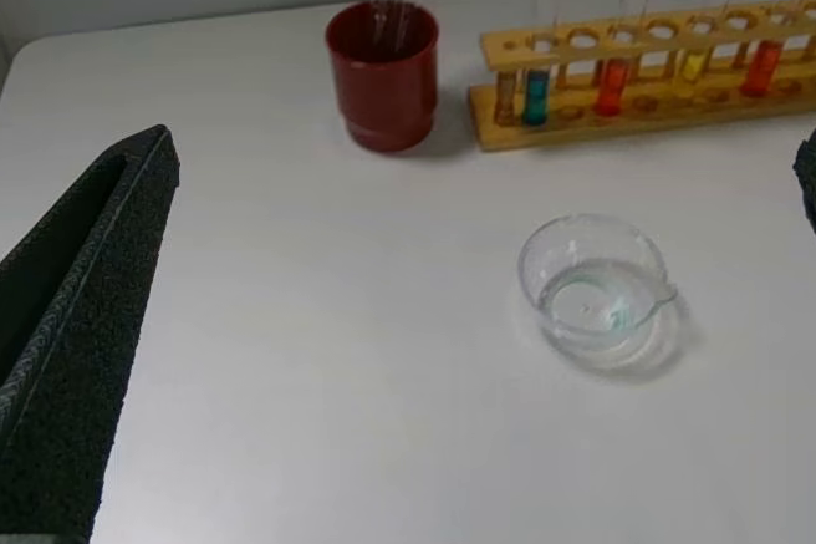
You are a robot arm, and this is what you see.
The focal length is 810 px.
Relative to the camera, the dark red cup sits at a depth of 55.0 centimetres.
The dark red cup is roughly 7.2 centimetres across.
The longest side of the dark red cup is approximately 11.1 centimetres.
